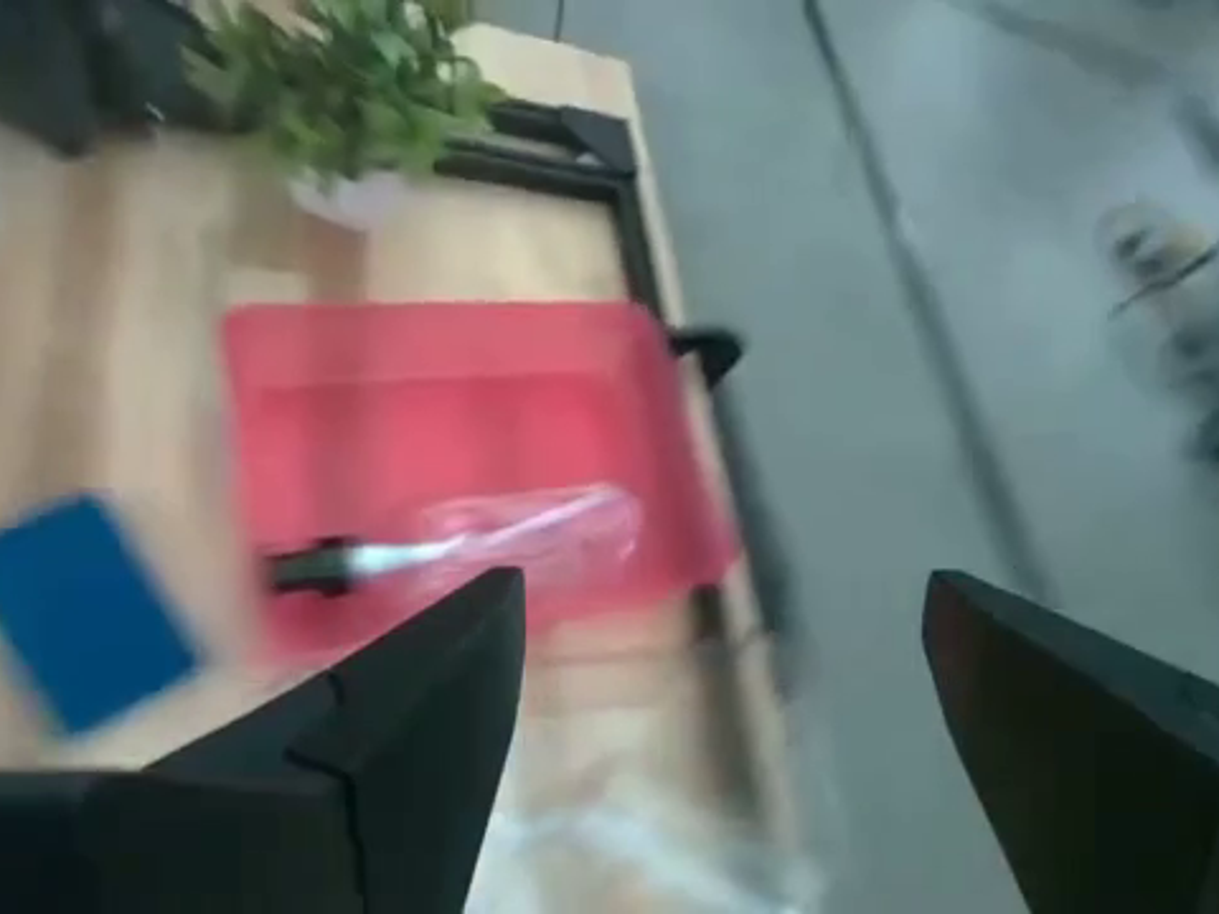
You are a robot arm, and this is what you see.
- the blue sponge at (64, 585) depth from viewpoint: 15.1 inches
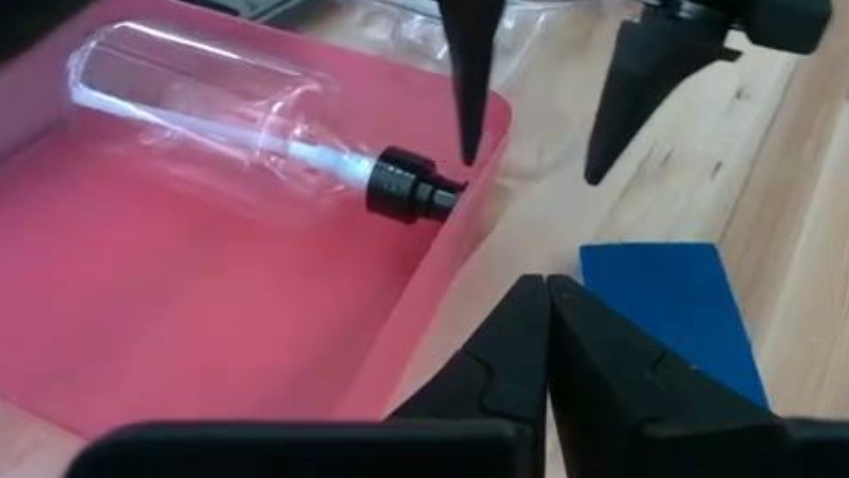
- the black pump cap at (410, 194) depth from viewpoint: 9.4 inches
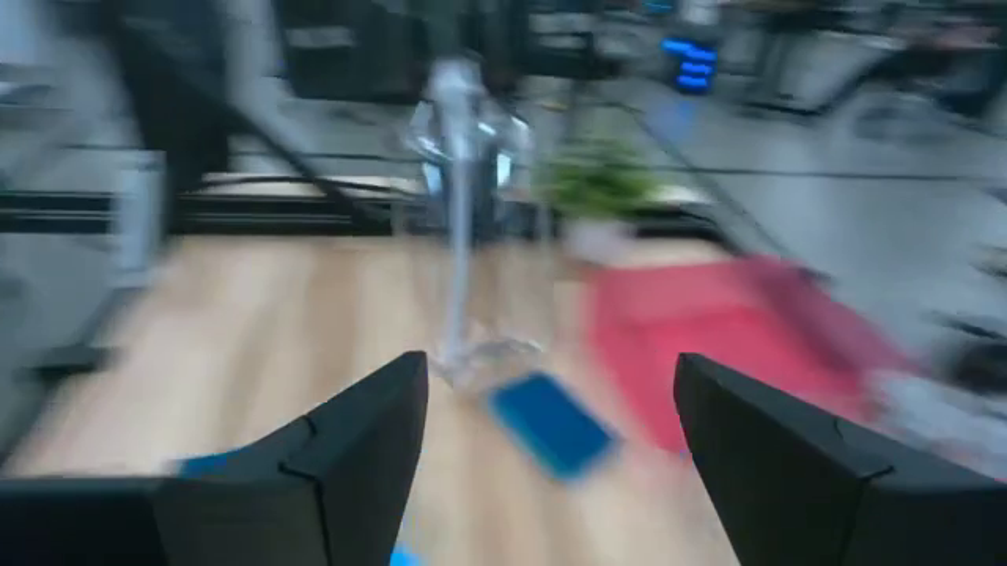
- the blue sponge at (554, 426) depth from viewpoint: 17.4 inches
